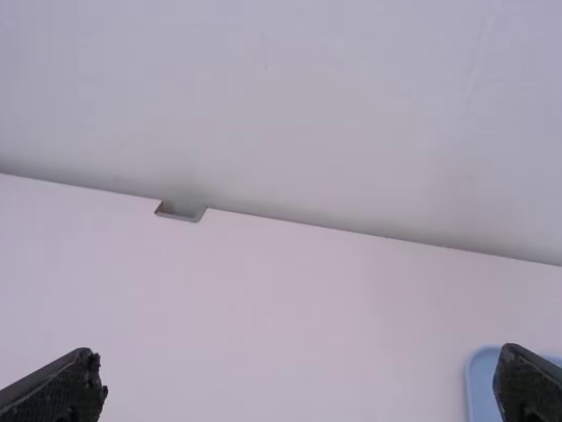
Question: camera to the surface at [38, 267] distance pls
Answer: 47.6 centimetres

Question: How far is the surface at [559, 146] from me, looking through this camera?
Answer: 40.6 centimetres

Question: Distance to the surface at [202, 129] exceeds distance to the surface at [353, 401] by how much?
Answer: 14.8 centimetres

